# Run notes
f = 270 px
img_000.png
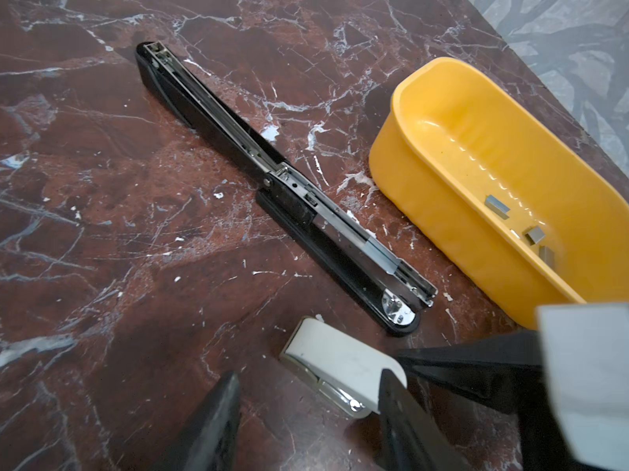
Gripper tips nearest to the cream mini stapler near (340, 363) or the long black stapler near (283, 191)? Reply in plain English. The cream mini stapler is nearest.
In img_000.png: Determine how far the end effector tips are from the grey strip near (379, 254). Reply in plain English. Around 11.1 centimeters, I'd say.
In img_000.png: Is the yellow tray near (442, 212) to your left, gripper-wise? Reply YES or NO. NO
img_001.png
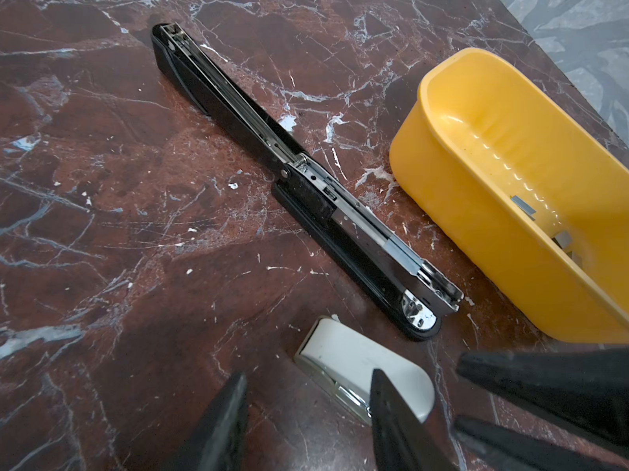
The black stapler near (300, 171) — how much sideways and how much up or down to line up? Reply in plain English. 0.3 centimeters left and 4.3 centimeters up, roughly.
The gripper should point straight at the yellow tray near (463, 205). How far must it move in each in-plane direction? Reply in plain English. It needs 11.6 centimeters right and 1.9 centimeters up.
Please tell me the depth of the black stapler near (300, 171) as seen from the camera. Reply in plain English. I'd estimate 17.6 centimeters.
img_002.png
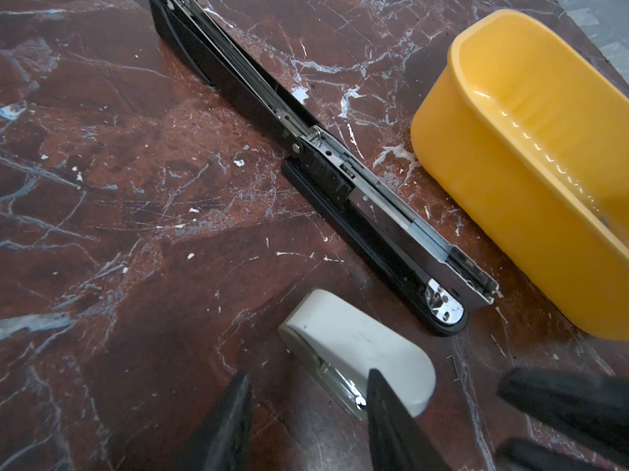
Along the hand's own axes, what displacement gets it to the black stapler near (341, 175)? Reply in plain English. Shift 2.1 centimeters right, 4.6 centimeters up and 9.1 centimeters forward.
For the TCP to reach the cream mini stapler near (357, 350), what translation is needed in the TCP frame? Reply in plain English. Move 2.0 centimeters right, 0.1 centimeters up and 1.3 centimeters forward.
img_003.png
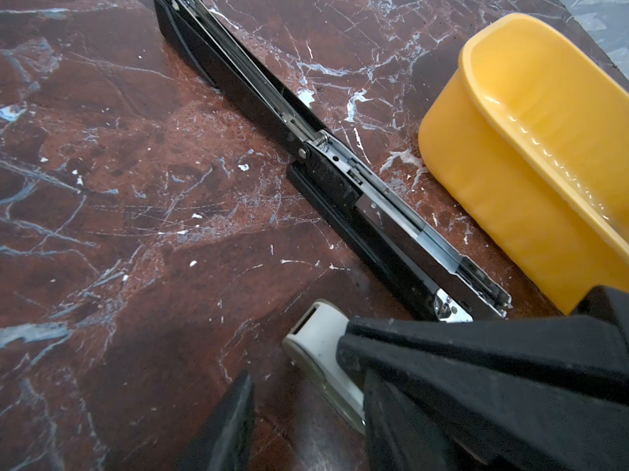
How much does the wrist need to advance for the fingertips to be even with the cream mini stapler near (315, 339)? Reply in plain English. About 2.4 centimeters, forward only.
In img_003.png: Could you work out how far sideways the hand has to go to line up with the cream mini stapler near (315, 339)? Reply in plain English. 0.4 centimeters right.
